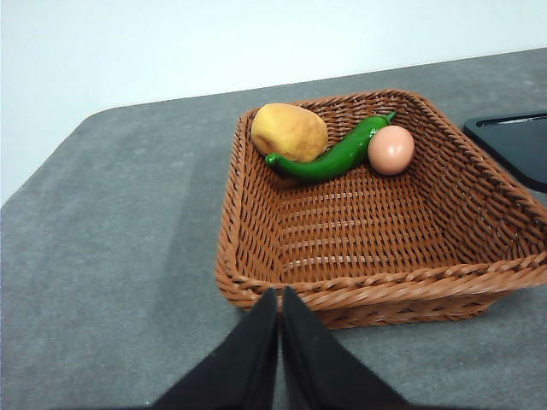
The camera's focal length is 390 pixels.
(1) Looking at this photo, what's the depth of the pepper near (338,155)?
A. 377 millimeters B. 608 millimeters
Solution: A
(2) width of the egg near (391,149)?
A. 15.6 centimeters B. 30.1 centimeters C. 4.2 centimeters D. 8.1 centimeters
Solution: C
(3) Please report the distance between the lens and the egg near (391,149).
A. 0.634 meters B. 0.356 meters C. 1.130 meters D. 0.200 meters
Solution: B
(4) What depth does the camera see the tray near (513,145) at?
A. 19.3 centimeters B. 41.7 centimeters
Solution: B
